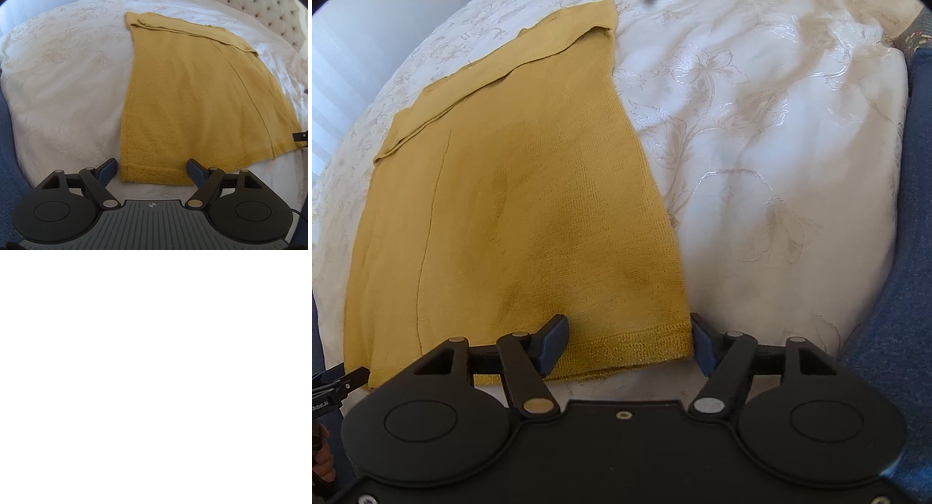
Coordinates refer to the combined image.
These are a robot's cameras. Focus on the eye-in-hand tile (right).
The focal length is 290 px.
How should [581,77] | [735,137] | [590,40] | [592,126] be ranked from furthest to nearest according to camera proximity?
[590,40], [581,77], [592,126], [735,137]

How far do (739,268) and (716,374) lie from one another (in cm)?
8.0

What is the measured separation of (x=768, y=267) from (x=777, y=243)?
14mm

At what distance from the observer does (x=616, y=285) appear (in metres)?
0.146

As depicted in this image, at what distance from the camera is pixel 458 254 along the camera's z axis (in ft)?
0.613

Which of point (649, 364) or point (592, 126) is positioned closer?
point (649, 364)

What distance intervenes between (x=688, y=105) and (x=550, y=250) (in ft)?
0.457

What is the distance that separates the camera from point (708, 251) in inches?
5.65

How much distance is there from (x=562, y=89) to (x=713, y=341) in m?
0.232

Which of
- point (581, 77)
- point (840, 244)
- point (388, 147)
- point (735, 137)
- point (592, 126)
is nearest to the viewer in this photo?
point (840, 244)

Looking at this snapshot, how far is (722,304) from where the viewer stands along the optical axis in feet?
0.443

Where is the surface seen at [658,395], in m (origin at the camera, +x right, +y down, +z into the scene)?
(0.017, 0.070, 0.130)

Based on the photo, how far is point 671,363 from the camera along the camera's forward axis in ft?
0.435

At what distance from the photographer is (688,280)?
0.467 ft

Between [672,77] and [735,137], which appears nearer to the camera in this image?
[735,137]

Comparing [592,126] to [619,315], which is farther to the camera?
[592,126]

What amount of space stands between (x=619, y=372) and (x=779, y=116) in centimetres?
18.0

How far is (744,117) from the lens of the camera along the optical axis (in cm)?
16.4

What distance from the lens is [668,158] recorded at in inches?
6.59

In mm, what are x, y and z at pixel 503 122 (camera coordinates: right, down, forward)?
(-112, -120, 231)

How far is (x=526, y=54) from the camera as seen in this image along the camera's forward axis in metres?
0.288

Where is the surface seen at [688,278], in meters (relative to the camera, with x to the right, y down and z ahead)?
(0.032, 0.013, 0.143)

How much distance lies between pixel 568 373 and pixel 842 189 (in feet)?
0.597
